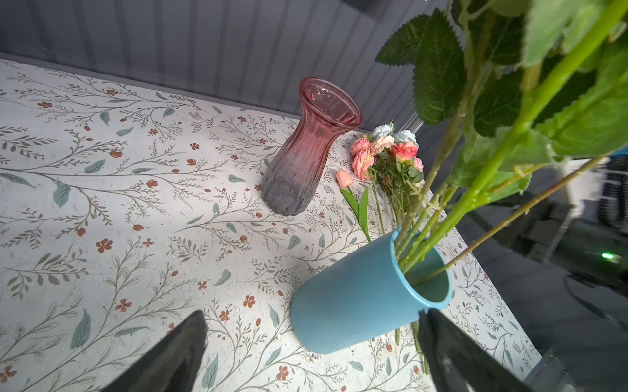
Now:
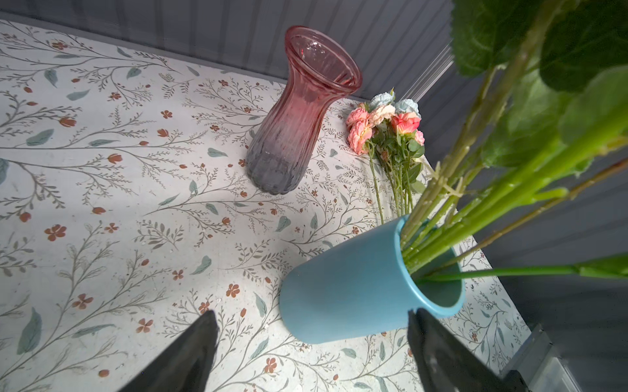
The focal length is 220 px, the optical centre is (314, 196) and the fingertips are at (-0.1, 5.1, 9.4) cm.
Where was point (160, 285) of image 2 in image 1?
[187, 293]
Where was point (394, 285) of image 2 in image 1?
[393, 288]
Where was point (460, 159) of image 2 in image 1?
[431, 181]
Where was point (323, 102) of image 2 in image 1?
[330, 136]
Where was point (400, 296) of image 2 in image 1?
[398, 298]
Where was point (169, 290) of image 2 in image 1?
[194, 299]
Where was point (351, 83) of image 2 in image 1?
[353, 120]
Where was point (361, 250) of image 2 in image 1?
[363, 259]
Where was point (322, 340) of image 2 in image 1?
[330, 349]
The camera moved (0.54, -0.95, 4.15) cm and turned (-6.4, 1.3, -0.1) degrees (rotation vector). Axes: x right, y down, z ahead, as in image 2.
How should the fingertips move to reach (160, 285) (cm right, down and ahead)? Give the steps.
Match in image 1: (187, 293)
Lens distortion: small
With the camera's turn undone = (187, 293) rotated by (6.4, -1.3, 0.1) degrees = (186, 266)
Disparity in x = 186 - 160 = 26 px
Pixels from centre = 186 - 314 = -128 px
Depth = (focal length · move right - pixels from centre · move ahead) / disparity = (220 · 0.54 - (-128) · 4.15) / 26 = (118.8 - (-531.2)) / 26 = 650 / 26 = 25.0 cm
Right of the camera ≈ -17.5 cm
Down from the camera ≈ 9.4 cm
Offset = (right, down, depth) - fingertips = (-17.5, 9.4, 25.0) - (-0.1, 5.1, 9.4) = (-17.4, 4.3, 15.6) cm
Between the fingers? no
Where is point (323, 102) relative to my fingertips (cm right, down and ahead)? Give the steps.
Match in image 1: (330, 136)
Lens distortion: small
With the camera's turn undone = (330, 136) rotated by (6.4, -1.3, 0.1) degrees = (326, 109)
Disparity in y = 109 - 102 = 7 px, too small to triangulate
Estimated depth ≈ 25.7 cm
Right of the camera ≈ 1.0 cm
Down from the camera ≈ -10.3 cm
Offset = (right, down, depth) - fingertips = (1.0, -10.3, 25.7) - (-0.1, 5.1, 9.4) = (1.1, -15.4, 16.3) cm
Between the fingers? no
